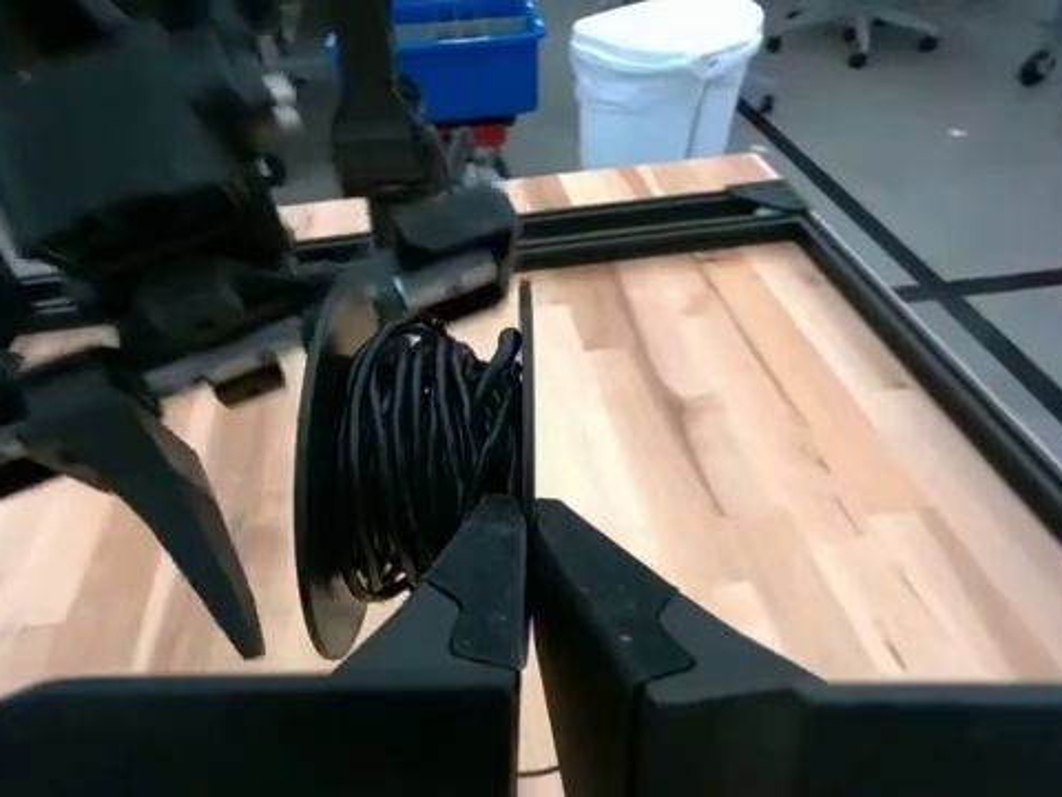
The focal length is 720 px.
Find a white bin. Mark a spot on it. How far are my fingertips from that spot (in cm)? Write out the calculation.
Where the fingertips would meet: pixel (528, 524), depth ≈ 10.9 cm
White bin: pixel (660, 52), depth ≈ 154.3 cm
Ahead = object depth - fingertip depth = 154.3 - 10.9 = 143.4 cm
Right of the fingertips ≈ 42.5 cm
Down from the fingertips ≈ -77.7 cm
Distance = √(ahead² + right² + down²) = √(143.4² + 42.5² + (-77.7)²) = 168.5 cm
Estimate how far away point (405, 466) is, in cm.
12.7
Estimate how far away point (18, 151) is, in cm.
14.2
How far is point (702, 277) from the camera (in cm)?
62.9
